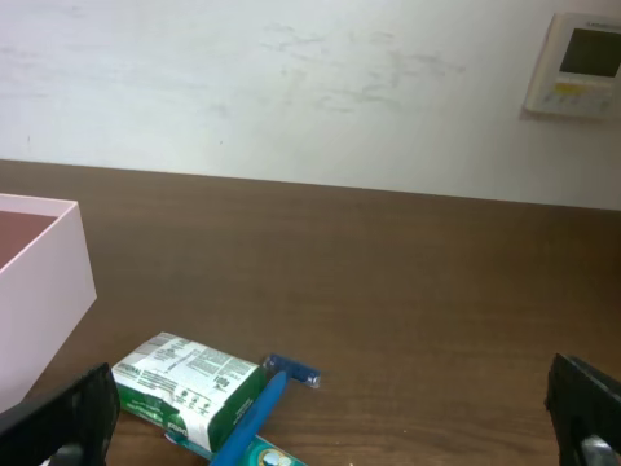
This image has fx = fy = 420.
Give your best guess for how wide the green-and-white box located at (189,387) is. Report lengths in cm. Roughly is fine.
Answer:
5 centimetres
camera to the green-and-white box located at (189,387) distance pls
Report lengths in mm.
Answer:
248 millimetres
